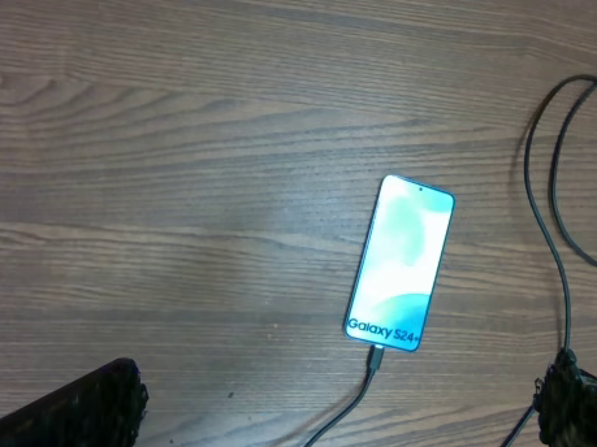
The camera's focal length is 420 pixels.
Determine the axial distance between the fingertips and the phone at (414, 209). Answer in metres.
=> 0.304 metres
For the next grasp on the phone, shift left or shift right?
=> right
